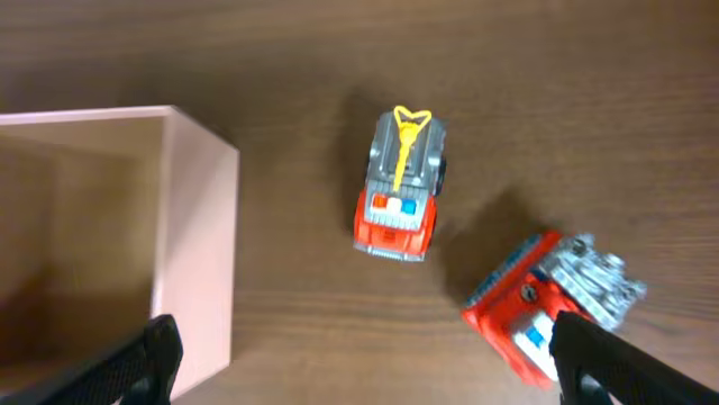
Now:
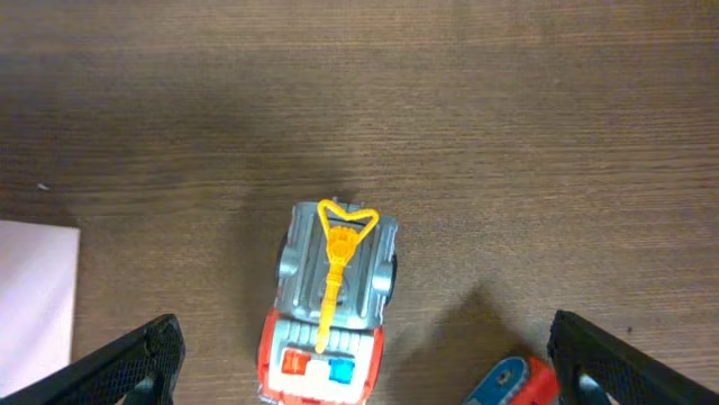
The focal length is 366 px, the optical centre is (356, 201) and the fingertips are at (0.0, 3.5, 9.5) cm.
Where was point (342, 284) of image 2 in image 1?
[409, 155]
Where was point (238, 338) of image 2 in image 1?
[338, 222]
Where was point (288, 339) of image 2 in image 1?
[376, 190]
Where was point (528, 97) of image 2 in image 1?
[551, 50]
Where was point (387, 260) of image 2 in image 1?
[437, 148]
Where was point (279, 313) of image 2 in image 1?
[369, 178]
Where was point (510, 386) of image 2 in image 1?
[529, 248]
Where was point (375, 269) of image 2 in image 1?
[429, 151]
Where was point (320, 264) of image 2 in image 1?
[395, 145]
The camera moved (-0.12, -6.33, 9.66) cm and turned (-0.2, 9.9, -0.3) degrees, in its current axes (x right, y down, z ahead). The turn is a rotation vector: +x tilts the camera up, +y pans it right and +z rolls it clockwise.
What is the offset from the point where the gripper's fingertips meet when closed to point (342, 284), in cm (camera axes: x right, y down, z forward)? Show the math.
Same point in image 1: (409, 155)
Lens distortion: small
Without the rotation = (409, 155) rotated by (0.2, -9.9, 0.3) degrees = (346, 154)
Shift in y = 154 - 284 = -130 px
Pixels from centre = 154 - 201 = -47 px
Depth = (focal length * move down - pixels from centre * move ahead) / shift = (366 * (-6.33) - (-47) * 9.66) / (-130) = (-2316.78 - (-454.02)) / (-130) = -1862.76 / (-130) = 14.3 cm
Right of the camera = (x - centre x) * depth / focal length = (342 - 356) * 14.3 / 366 = -0.5 cm
Down from the camera = (y - centre y) * depth / focal length = (284 - 201) * 14.3 / 366 = 3.2 cm
Offset = (right, down, depth) - fingertips = (-0.5, 3.2, 14.3) - (0.0, 3.5, 9.5) = (-0.5, -0.3, 4.8) cm
If I closed now, would that point be between the fingertips? no
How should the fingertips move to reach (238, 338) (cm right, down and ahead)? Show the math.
Same point in image 1: (338, 222)
Lens distortion: small
Without the rotation = (338, 222) rotated by (0.2, -9.9, 0.3) degrees = (273, 221)
Shift in y = 221 - 338 = -117 px
Pixels from centre = 221 - 201 = 20 px
Depth = (focal length * move down - pixels from centre * move ahead) / shift = (366 * (-6.33) - 20 * 9.66) / (-117) = (-2316.78 - 193.2) / (-117) = -2509.98 / (-117) = 21.5 cm
Right of the camera = (x - centre x) * depth / focal length = (238 - 356) * 21.5 / 366 = -6.9 cm
Down from the camera = (y - centre y) * depth / focal length = (338 - 201) * 21.5 / 366 = 8.0 cm
Offset = (right, down, depth) - fingertips = (-6.9, 8.0, 21.5) - (0.0, 3.5, 9.5) = (-6.9, 4.5, 12.0) cm
If I closed now, would that point be between the fingertips? no
